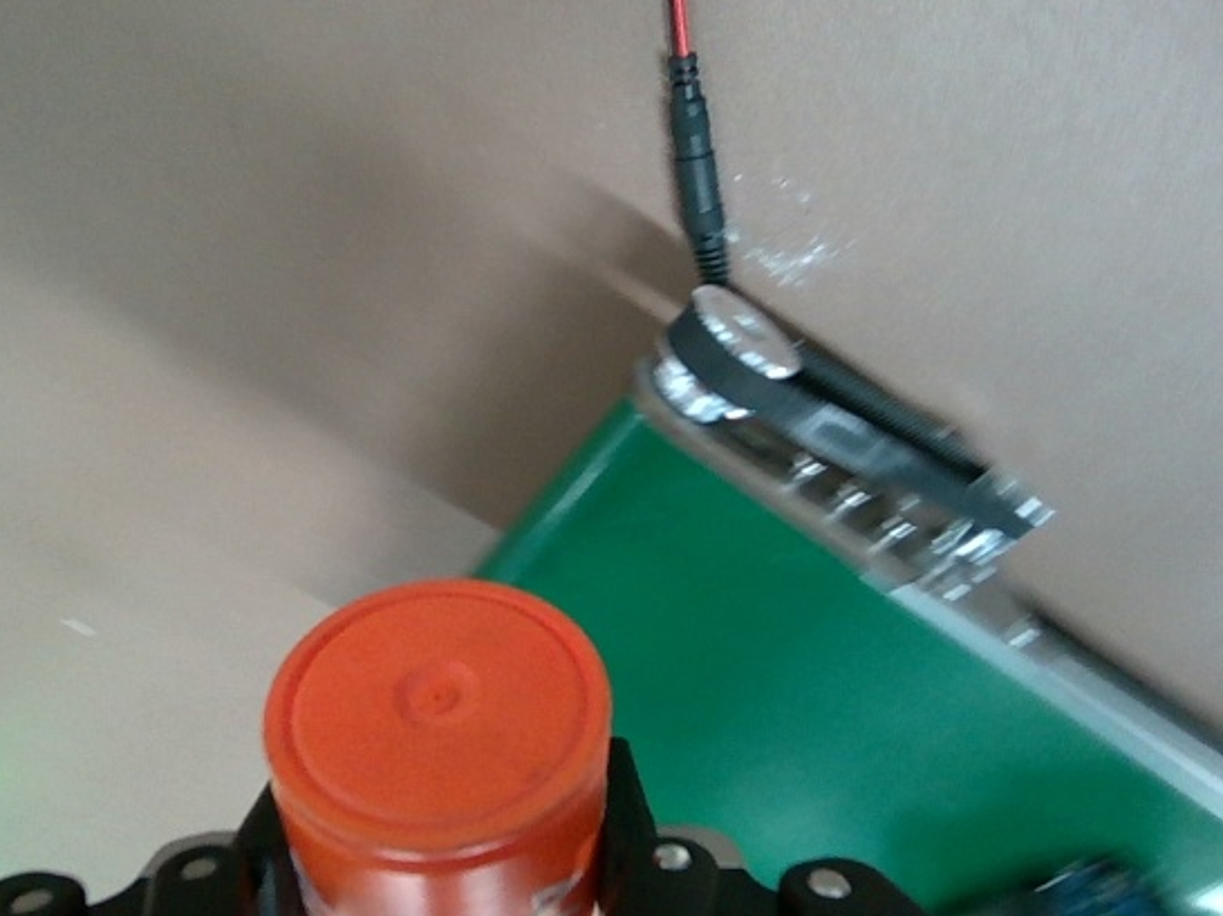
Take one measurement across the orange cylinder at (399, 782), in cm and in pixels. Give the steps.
Physical span ≈ 4.2 cm
Opposite edges: (272, 782), (605, 782)
Apparent span = 605 - 272 = 333 px
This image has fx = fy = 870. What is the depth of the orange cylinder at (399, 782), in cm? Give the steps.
Depth = focal length * physical span / apparent span = 870 * 4.2 / 333 = 11.0 cm
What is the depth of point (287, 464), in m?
0.297
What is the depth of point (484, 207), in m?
0.238
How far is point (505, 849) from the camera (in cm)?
10.1
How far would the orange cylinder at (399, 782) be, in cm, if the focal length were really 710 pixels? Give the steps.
Depth = focal length * physical span / apparent span = 710 * 4.2 / 333 = 9.0 cm
